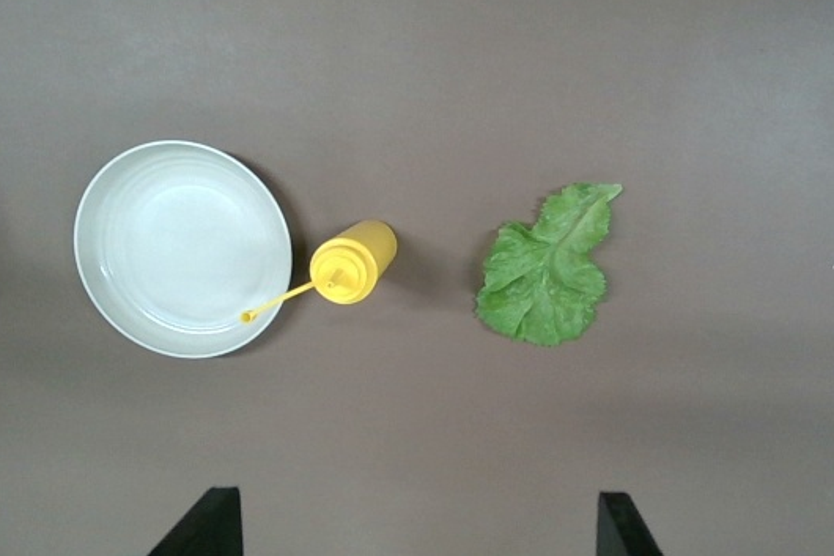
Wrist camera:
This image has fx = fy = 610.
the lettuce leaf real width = 9.8 cm.
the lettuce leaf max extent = 14.0 cm.
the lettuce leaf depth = 56.5 cm.
